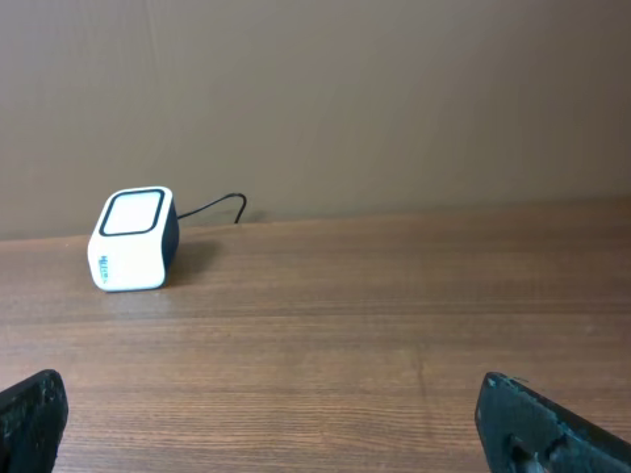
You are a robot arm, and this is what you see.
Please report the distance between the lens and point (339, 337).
39.5 cm
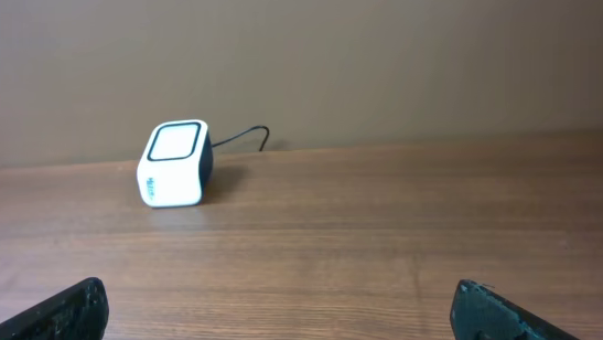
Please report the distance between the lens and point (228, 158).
63.0 cm
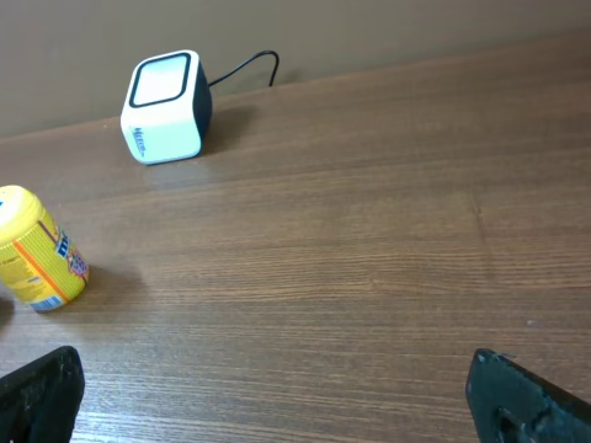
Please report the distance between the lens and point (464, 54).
51.6 cm
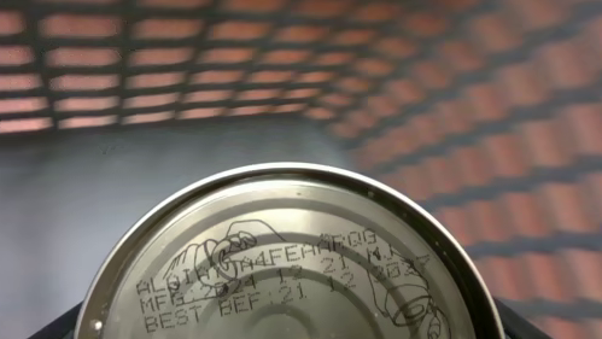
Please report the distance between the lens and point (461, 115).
24.6 cm
